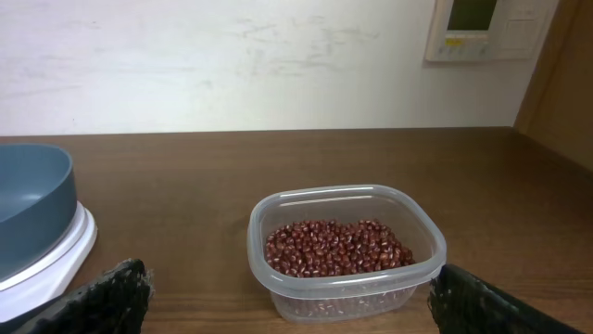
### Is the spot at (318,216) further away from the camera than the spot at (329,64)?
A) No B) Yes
A

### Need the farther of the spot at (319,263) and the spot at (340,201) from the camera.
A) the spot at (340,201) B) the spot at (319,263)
A

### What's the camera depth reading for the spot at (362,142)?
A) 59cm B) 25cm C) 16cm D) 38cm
A

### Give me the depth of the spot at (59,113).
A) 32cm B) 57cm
B

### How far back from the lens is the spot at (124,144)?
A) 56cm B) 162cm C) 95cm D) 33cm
A

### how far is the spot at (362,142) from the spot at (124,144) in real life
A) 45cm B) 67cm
A

